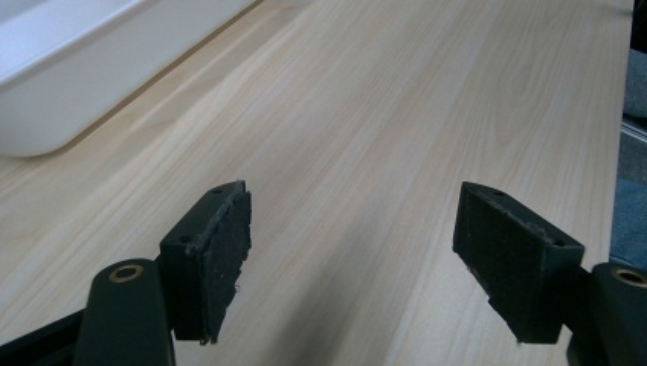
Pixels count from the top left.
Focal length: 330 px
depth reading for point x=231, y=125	0.19 m.
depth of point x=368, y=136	0.19 m.
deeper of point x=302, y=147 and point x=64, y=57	Point x=302, y=147.
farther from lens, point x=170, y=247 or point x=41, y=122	Point x=41, y=122.
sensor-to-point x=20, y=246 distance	0.14 m.
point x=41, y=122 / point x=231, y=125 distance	0.08 m.
